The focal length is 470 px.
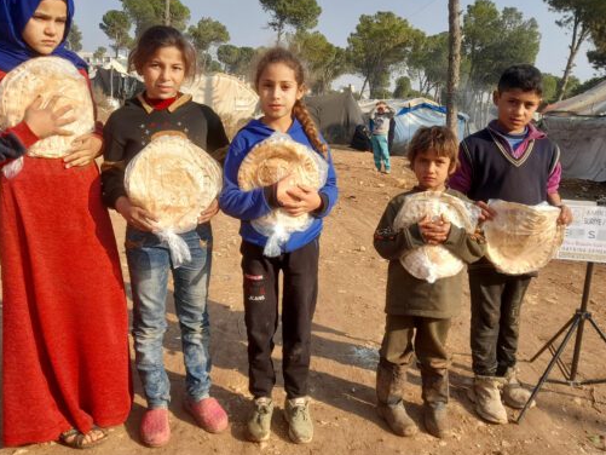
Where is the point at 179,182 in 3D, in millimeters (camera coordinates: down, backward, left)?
(-205, -2141, 555)

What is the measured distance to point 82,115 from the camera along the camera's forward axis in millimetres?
2145

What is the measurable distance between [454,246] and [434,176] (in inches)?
15.4

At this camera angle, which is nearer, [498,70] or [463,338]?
[463,338]

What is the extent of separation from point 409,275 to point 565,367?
1.87 m

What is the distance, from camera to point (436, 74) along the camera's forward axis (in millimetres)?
63334

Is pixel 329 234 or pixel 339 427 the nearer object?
pixel 339 427

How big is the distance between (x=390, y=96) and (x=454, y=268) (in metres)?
64.6

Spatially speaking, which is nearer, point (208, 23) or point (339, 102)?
point (339, 102)

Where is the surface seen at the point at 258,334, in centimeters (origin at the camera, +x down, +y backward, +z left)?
(57, -251, 24)

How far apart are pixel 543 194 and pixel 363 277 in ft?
9.35

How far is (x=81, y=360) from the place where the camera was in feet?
7.78

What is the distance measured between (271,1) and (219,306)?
130ft

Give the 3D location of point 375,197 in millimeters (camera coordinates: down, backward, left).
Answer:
(-659, -10460, -1614)

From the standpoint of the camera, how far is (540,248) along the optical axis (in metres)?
2.74

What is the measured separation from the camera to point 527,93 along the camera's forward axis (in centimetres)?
271

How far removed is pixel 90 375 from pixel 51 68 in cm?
146

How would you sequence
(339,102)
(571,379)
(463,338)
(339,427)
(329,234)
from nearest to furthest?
(339,427) → (571,379) → (463,338) → (329,234) → (339,102)

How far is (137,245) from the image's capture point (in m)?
2.29

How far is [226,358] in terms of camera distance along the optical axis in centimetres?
348

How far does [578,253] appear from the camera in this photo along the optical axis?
119 inches

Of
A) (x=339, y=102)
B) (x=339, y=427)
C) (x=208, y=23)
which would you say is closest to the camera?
(x=339, y=427)

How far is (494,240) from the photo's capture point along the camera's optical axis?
2.70 meters
